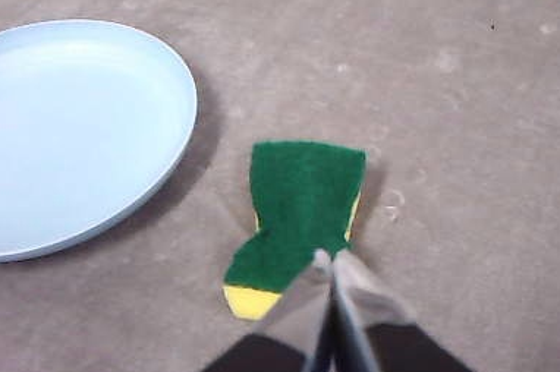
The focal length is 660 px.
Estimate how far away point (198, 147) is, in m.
0.427
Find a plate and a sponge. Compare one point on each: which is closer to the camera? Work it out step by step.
Plate: at (40, 132), depth ≈ 42.9 cm
Sponge: at (304, 180), depth ≈ 36.2 cm
Comparison: 36.2 < 42.9
Closer to the camera: sponge
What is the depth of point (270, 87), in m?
0.463
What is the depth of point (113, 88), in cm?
45.4
